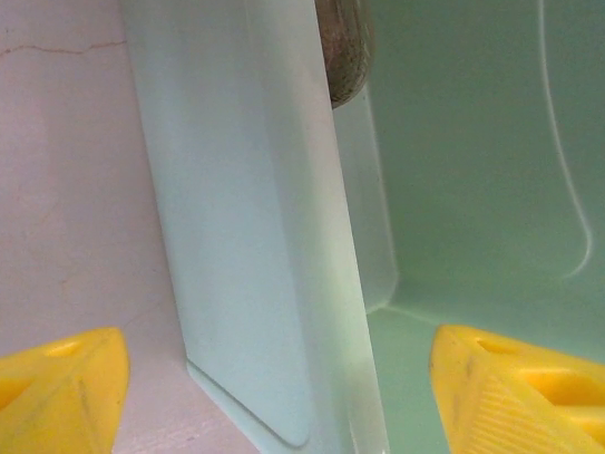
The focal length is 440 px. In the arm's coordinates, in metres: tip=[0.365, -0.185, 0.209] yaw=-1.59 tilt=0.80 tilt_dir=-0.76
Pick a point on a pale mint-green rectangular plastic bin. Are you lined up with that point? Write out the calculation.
Pale mint-green rectangular plastic bin: at (472, 172)
Going straight down, the gripper lands at: (88, 278)
Gap right in the image ≈ 0.251 m
Gap up in the image ≈ 0.068 m
Image right, in the arm's axes = (cos(yaw), sin(yaw)) = (cos(-1.59), sin(-1.59)) = (-0.019, -1.000)
Image up, in the arm's axes = (-sin(yaw), cos(yaw)) = (1.000, -0.019)
Move = gap right × image right + gap up × image up = 0.251 × (-0.019, -1.000) + 0.068 × (1.000, -0.019) = (0.063, -0.252) m
New position = tip + move = (0.365, -0.185) + (0.063, -0.252) = (0.428, -0.437) m
Distance to move = √(0.063² + (-0.252)²) = 0.260 m
Lined up (within 0.02 m)? 0.260 ≥ 0.02, so no
